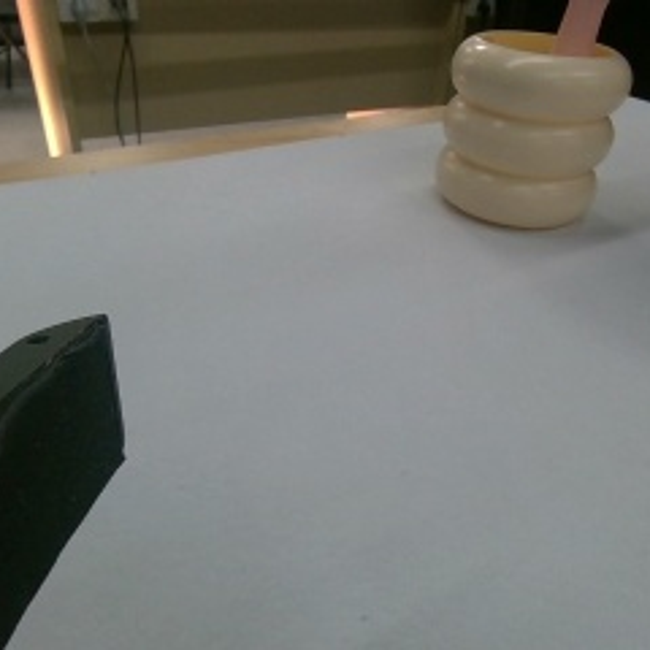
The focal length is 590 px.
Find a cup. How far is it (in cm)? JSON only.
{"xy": [526, 125], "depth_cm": 32.7}
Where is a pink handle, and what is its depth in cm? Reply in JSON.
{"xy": [580, 25], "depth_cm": 32.4}
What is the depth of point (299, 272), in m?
0.305
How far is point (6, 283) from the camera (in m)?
0.278
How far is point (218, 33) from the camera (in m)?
1.471
